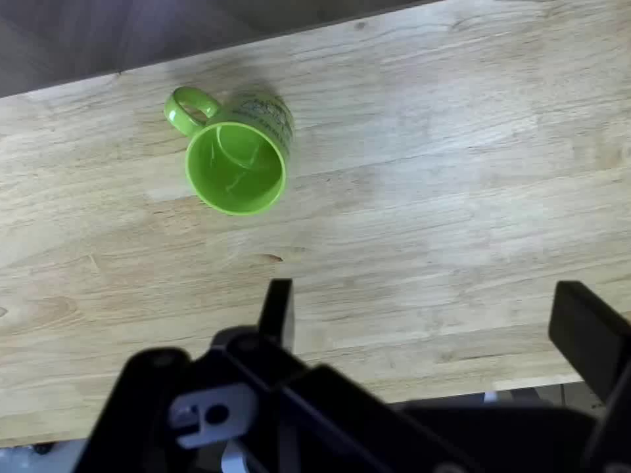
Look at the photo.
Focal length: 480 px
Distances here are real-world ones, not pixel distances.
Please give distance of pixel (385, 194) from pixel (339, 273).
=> 4.6 inches or so.
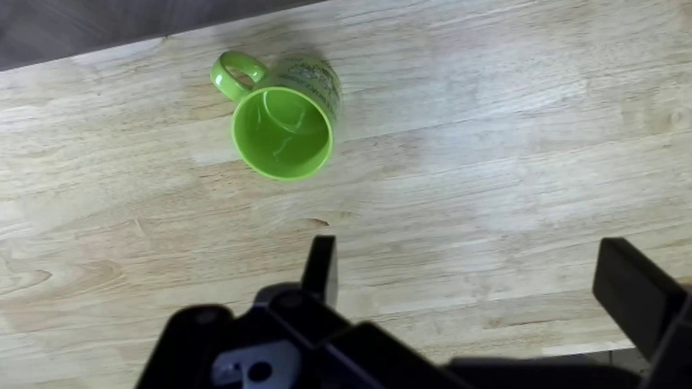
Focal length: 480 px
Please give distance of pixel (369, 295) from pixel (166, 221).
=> 10.4 inches or so.
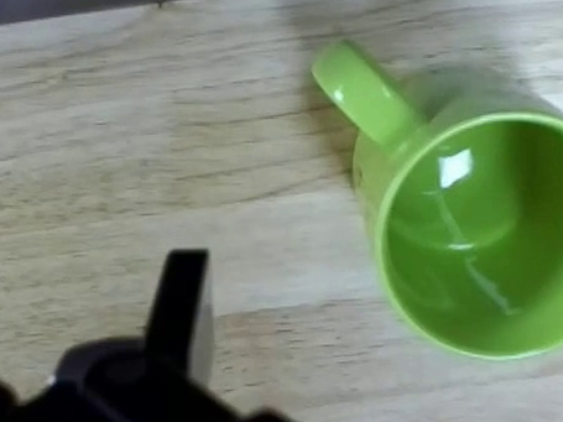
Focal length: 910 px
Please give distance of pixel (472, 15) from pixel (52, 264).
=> 8.1 inches or so.
